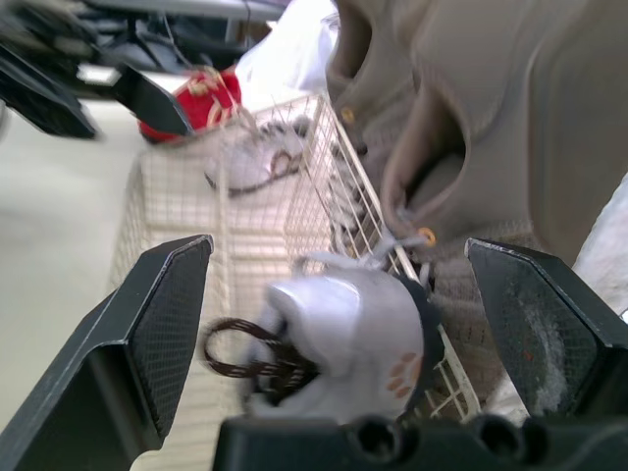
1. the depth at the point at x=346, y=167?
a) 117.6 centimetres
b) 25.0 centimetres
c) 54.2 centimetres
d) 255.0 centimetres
b)
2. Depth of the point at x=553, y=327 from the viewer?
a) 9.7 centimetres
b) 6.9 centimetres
b)
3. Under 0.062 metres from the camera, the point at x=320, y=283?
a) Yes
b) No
b)
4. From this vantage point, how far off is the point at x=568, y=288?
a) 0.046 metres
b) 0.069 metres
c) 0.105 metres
b)
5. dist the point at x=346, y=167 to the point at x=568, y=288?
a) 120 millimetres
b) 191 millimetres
b)
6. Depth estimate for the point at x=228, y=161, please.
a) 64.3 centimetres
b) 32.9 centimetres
b)
